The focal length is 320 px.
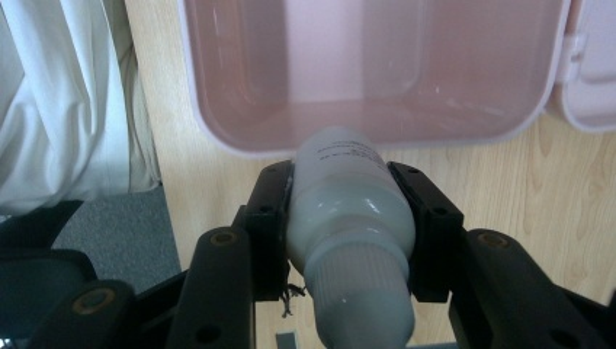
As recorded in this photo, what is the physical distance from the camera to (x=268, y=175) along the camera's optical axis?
0.327ft

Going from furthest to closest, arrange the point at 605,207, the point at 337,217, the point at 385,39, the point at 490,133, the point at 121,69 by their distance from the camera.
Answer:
the point at 605,207, the point at 121,69, the point at 385,39, the point at 490,133, the point at 337,217

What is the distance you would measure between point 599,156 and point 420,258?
32.9cm

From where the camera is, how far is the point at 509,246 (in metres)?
0.069

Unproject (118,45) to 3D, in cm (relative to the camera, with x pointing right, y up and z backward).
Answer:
(-15.6, 10.6, -25.9)

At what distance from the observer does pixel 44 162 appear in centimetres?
26.9

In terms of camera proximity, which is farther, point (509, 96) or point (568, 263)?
point (568, 263)

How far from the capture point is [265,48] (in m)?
0.242

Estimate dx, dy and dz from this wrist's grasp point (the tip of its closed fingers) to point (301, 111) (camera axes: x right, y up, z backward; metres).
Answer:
(-0.014, 0.057, -0.142)

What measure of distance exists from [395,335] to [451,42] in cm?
22.4

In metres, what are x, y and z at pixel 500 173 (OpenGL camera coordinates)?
(0.181, 0.000, -0.294)

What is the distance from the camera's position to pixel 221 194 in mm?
281

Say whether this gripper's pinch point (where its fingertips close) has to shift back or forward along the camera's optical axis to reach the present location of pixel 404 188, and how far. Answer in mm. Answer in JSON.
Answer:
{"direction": "back", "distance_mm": 20}

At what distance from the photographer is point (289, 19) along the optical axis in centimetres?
23.6

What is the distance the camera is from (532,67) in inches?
5.95

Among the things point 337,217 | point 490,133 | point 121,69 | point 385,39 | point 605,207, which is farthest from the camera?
point 605,207

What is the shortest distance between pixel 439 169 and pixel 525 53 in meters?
0.144

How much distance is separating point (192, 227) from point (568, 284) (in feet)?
1.337

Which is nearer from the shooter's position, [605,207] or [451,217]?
[451,217]

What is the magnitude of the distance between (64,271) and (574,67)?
1.585 feet

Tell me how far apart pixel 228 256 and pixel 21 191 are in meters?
0.317

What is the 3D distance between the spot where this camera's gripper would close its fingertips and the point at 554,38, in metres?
0.124

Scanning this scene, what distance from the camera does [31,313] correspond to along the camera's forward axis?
11.72 inches

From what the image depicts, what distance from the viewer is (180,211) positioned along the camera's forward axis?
28.4 cm

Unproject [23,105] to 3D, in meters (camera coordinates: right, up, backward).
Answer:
(-0.223, 0.054, -0.247)

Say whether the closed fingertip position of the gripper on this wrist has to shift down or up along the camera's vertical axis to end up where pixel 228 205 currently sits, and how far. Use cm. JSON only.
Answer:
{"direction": "down", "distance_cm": 2.2}

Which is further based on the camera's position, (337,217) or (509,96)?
(509,96)
